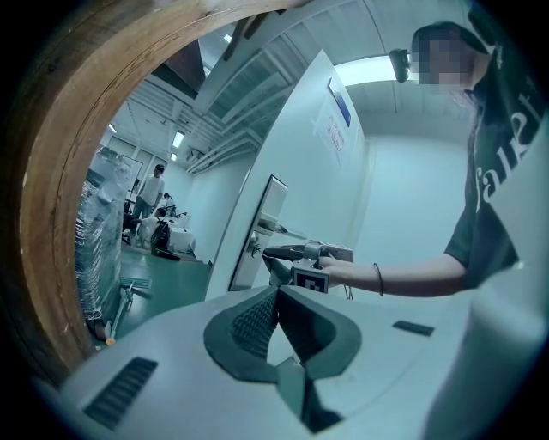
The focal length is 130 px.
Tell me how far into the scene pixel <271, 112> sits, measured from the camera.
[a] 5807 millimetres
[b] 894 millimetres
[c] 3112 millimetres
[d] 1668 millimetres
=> d
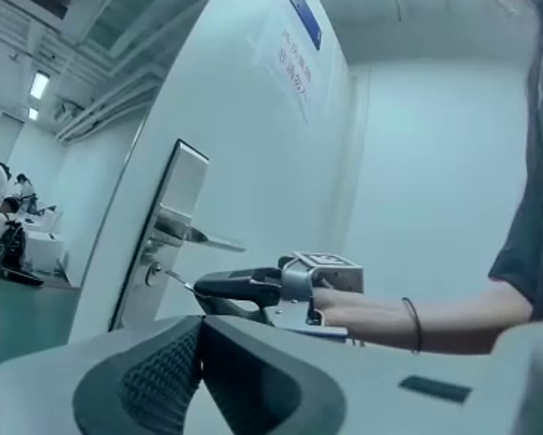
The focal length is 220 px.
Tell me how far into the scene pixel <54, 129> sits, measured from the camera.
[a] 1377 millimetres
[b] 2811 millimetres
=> b
